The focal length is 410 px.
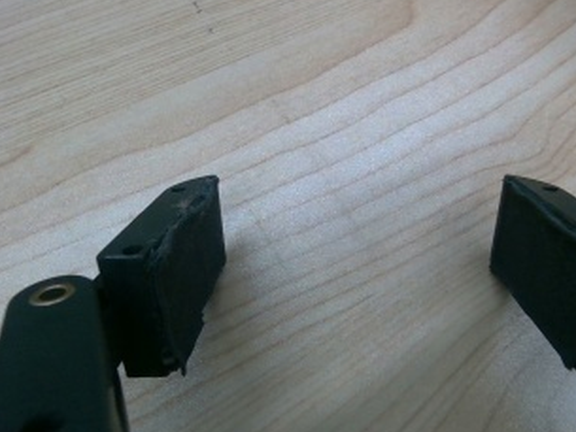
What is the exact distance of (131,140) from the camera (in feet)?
0.41

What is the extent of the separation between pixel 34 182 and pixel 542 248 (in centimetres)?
12.8

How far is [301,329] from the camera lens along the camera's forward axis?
0.10m

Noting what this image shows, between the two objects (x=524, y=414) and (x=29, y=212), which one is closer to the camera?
(x=524, y=414)

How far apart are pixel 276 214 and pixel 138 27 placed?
0.284 ft

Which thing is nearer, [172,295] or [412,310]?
[172,295]

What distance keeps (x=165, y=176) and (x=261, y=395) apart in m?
0.06

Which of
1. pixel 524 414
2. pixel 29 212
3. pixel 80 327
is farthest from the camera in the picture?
pixel 29 212

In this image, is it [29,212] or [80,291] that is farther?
[29,212]

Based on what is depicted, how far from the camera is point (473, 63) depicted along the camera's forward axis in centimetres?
12.8

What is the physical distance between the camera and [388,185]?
11.1 centimetres

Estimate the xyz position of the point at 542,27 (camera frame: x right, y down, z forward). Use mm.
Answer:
(88, -66, 132)

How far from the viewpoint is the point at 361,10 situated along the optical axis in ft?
0.46

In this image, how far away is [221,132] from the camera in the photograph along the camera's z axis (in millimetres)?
123

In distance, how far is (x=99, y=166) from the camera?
0.397ft

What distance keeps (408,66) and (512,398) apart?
3.93 inches

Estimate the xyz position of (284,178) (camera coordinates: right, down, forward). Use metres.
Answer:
(-0.001, -0.010, 0.115)

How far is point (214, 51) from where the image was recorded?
0.14m

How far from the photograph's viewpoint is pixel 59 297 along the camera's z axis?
6.5cm

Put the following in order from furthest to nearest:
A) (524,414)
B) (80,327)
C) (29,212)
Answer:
(29,212) > (524,414) > (80,327)

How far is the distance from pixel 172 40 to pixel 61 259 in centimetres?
7.8

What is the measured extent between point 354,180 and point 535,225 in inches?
1.94

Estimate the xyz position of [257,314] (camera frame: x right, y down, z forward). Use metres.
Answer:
(-0.007, 0.023, 0.099)
